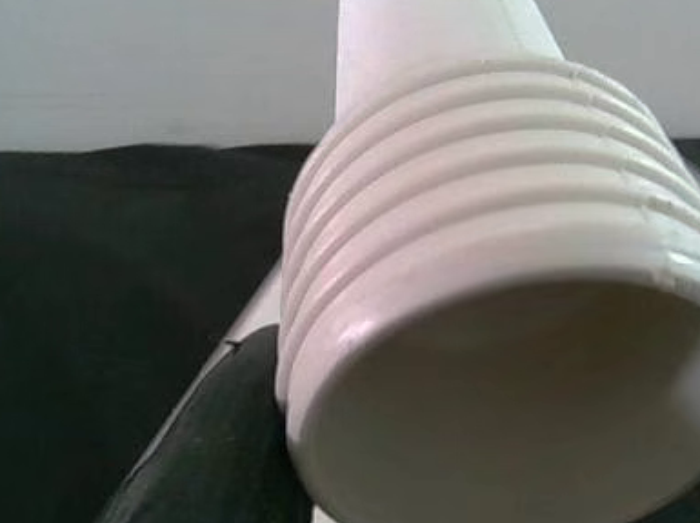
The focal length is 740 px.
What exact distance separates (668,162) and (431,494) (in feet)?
0.137

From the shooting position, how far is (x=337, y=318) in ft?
0.208

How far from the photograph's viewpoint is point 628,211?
2.30 inches

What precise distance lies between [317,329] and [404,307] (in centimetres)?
1.1

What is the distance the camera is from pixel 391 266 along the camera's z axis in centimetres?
6.1

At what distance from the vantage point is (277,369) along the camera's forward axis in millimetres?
72

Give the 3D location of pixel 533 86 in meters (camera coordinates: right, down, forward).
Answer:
(0.017, -0.016, 0.068)

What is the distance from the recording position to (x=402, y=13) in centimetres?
10.0

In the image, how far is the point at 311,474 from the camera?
0.232 ft

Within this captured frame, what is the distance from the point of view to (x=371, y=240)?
0.064m

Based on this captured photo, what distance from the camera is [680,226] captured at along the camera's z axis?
0.061 m

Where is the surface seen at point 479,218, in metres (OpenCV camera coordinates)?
(0.010, -0.003, 0.059)

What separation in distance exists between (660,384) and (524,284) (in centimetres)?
2.6

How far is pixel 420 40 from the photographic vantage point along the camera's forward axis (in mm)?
90

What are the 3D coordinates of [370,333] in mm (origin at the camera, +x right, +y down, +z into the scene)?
(2, 6, 60)
